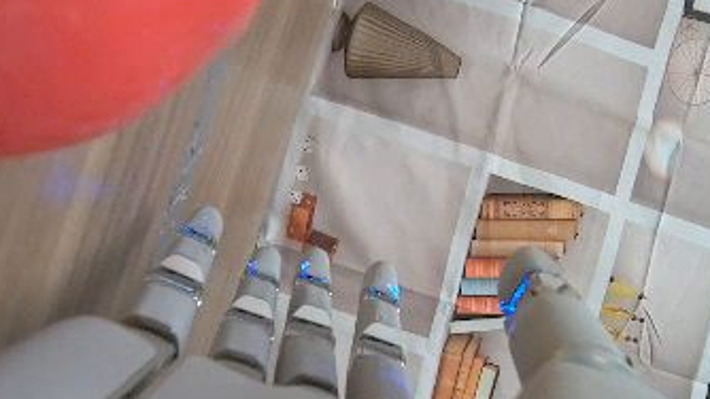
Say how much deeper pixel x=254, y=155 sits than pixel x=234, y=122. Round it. 7 cm
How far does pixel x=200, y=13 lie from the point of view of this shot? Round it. 6 cm
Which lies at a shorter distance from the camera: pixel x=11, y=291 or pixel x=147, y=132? pixel x=11, y=291
